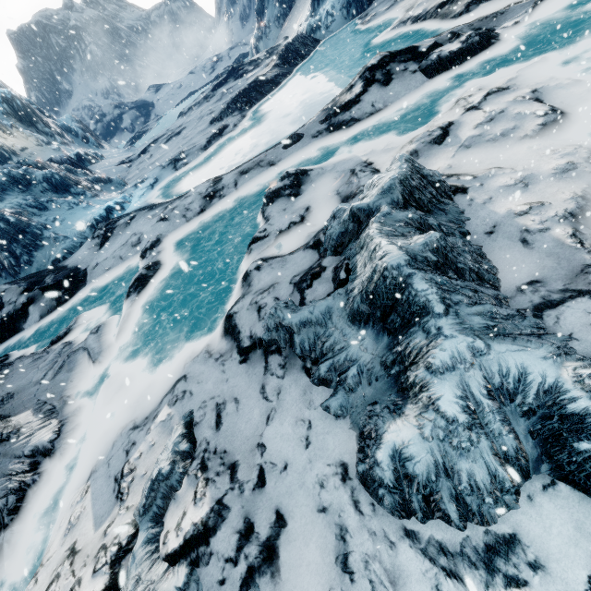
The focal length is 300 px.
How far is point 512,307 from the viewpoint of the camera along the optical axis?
10.9ft

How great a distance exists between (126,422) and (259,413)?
2.91m

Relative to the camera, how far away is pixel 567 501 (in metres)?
2.15

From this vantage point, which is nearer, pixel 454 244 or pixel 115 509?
pixel 454 244

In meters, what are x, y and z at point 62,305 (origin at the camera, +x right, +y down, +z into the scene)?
(-8.48, 0.35, 10.74)

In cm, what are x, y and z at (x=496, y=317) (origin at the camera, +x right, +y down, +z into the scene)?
(192, 21, 283)

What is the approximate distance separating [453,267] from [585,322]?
1.23 m

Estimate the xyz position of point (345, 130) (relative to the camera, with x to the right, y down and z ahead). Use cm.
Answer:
(155, -507, 909)

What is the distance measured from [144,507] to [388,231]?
450cm

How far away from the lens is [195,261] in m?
8.65

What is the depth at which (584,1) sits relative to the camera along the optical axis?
25.5ft

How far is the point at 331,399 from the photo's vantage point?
11.6ft

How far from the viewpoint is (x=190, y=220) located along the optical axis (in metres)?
10.2

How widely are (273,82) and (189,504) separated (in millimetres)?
22554

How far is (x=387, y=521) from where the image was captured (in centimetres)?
265

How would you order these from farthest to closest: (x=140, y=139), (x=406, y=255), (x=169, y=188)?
(x=140, y=139), (x=169, y=188), (x=406, y=255)

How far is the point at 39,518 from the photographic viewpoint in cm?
495

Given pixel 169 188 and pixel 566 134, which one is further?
pixel 169 188

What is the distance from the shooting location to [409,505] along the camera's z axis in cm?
261

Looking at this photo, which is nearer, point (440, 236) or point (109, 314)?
point (440, 236)

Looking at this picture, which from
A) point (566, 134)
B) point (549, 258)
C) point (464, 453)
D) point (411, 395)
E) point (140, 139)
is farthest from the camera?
point (140, 139)

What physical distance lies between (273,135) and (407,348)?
1321 cm

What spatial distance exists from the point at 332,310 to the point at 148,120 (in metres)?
65.6
